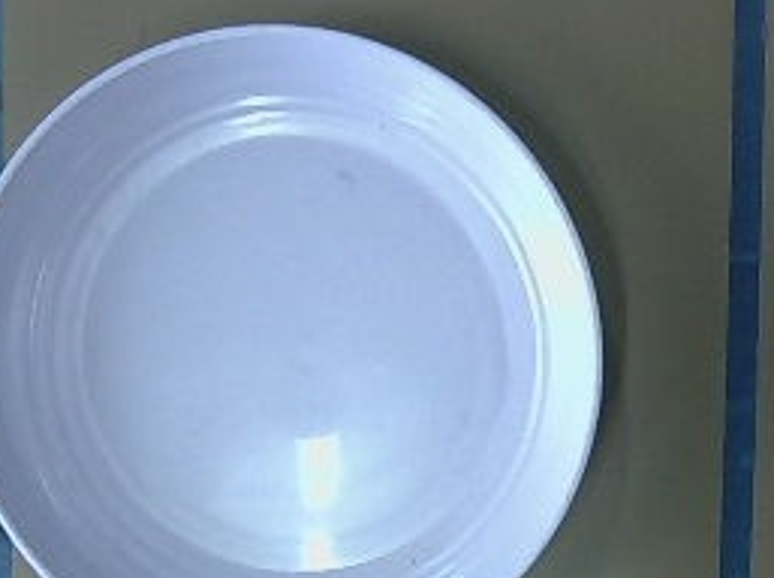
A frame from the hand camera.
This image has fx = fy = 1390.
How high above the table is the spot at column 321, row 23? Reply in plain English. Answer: Its height is 0.000 meters.
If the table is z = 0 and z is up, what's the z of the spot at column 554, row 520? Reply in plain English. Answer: Its height is 0.024 meters.
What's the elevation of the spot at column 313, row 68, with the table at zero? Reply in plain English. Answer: It's 0.015 meters up.
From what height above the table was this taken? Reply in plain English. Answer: It's 0.444 meters up.
